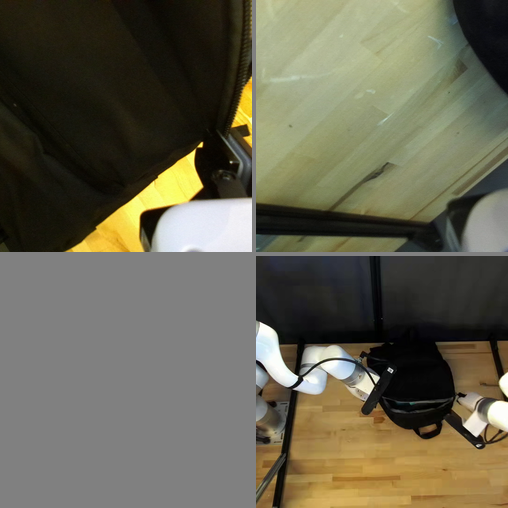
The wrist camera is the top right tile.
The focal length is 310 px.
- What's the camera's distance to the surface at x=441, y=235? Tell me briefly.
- Around 582 mm.
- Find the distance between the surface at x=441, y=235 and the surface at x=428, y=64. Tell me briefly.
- Best guess: 408 mm.
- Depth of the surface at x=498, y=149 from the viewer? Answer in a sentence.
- The camera is 473 mm from the surface at x=498, y=149.
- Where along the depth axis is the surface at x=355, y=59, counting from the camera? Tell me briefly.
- Approximately 239 mm.
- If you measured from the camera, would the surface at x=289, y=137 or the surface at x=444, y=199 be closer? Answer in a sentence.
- It looks like the surface at x=289, y=137 is nearer.
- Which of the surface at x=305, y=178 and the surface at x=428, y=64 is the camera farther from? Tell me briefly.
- the surface at x=305, y=178
